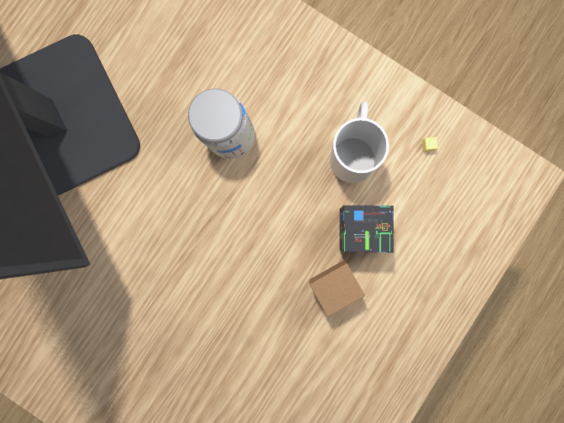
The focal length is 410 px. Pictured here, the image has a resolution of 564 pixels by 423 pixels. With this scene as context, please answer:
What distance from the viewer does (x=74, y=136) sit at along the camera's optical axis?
66.8 centimetres

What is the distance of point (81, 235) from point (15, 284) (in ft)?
0.406

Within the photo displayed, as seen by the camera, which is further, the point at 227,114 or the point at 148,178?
the point at 148,178

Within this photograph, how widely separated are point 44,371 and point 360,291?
49.5cm

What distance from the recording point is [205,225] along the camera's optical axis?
0.656 m

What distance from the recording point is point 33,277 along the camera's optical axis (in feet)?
2.197

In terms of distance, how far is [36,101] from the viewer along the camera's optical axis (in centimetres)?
62.0

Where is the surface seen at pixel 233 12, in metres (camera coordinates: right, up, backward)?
(-0.076, 0.321, -0.673)

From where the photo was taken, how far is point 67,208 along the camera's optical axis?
2.206ft

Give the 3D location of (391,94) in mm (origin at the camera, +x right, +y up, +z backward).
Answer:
(176, 188, -648)

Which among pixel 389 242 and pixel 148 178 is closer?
pixel 389 242

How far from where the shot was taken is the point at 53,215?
497 millimetres

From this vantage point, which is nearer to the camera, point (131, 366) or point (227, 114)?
point (227, 114)

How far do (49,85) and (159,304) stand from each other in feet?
1.254

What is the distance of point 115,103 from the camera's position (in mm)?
667

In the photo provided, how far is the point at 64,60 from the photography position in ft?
2.219

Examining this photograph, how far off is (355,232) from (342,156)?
14.4 cm
